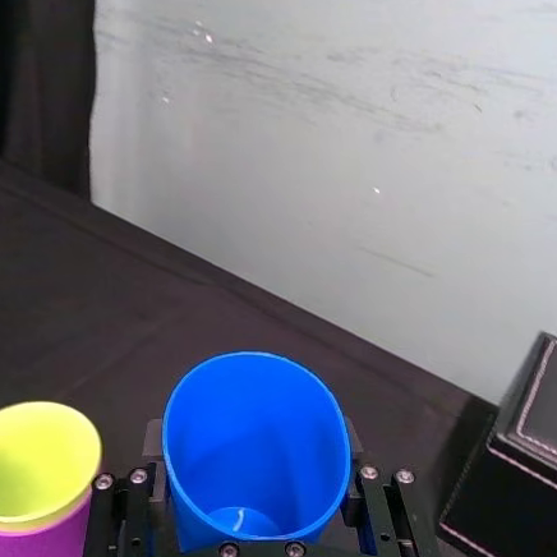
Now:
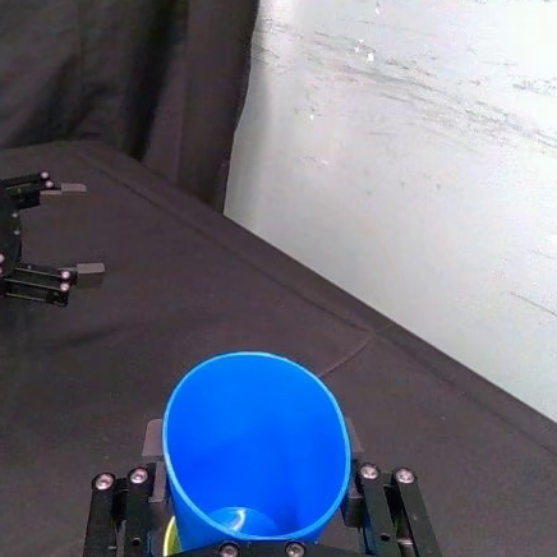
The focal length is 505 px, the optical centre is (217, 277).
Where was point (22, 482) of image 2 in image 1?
out of view
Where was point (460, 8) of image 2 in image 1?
out of view
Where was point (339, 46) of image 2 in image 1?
[179, 30]
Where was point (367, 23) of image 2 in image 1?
[201, 7]
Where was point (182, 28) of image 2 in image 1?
[23, 18]
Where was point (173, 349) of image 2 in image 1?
[19, 321]
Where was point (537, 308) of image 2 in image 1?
[373, 254]
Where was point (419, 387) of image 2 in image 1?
[253, 327]
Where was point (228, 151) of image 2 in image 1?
[86, 138]
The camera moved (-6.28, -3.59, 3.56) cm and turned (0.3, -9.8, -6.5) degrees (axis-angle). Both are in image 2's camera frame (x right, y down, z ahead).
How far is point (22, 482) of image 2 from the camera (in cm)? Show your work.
Same point in image 1: out of view, so can't triangulate
Estimated depth ≈ 31.5 cm
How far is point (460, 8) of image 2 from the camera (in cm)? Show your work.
Same point in image 1: out of view, so can't triangulate
Estimated depth ≈ 60.8 cm
